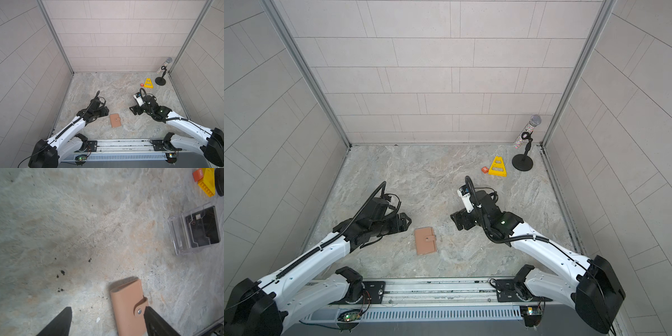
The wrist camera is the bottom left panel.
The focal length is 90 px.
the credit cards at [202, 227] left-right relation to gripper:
right
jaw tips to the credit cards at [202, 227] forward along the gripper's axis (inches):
7.4
